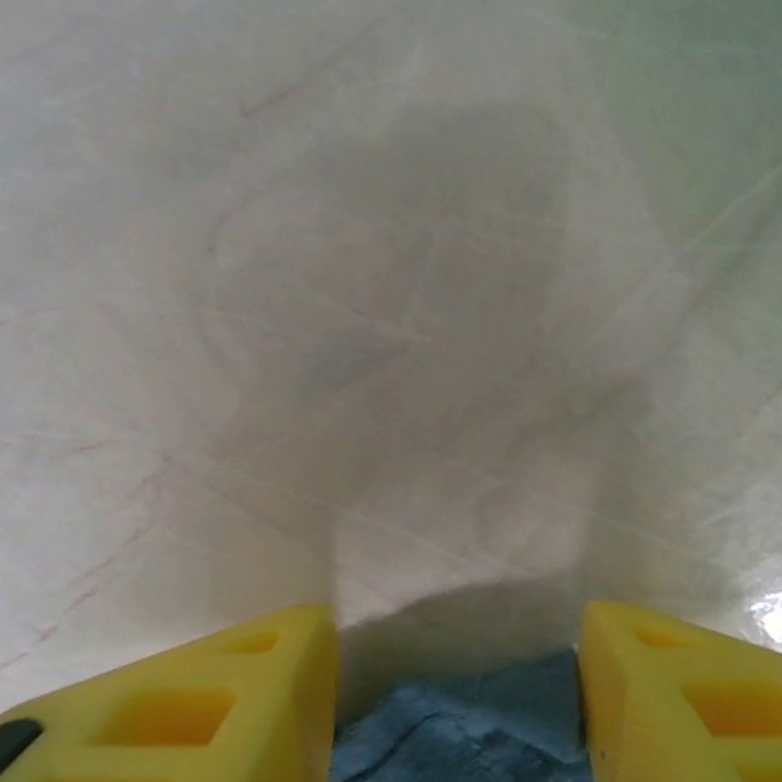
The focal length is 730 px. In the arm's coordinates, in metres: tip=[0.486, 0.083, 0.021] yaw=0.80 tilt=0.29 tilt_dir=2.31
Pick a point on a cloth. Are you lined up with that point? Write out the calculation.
Cloth: pixel (496, 738)
Where the gripper would land: (455, 624)
Error right in the picture ~ 0.005 m
Error up in the picture ~ -0.014 m
Picture right, in the arm's axes = (cos(yaw), sin(yaw)) = (cos(0.80), sin(0.80)) = (0.697, 0.717)
Picture up, in the arm's axes = (-sin(yaw), cos(yaw)) = (-0.717, 0.697)
Move = error right * picture right + error up * picture up = 0.005 * (0.697, 0.717) + (-0.014) * (-0.717, 0.697) = (0.014, -0.006) m
New position = tip + move = (0.486, 0.083) + (0.014, -0.006) = (0.500, 0.077) m
Length of the move = sqrt(0.014**2 + (-0.006)**2) = 0.015 m
Lined up (within 0.02 m)? 0.015 < 0.02, so yes
